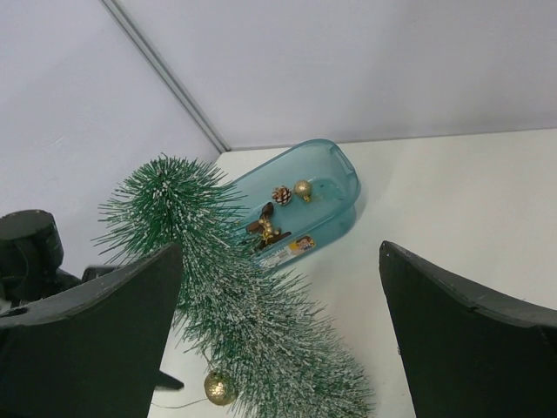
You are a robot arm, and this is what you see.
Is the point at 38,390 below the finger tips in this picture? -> yes
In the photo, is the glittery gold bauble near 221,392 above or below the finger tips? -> below
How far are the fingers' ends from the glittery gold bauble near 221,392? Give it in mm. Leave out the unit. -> 268
